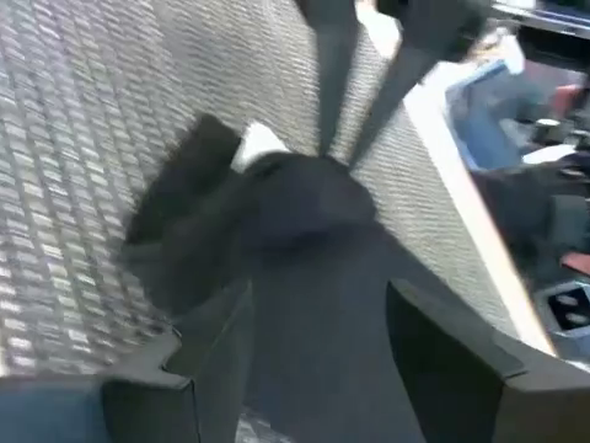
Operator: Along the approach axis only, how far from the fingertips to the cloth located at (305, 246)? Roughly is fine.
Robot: 0.07 meters
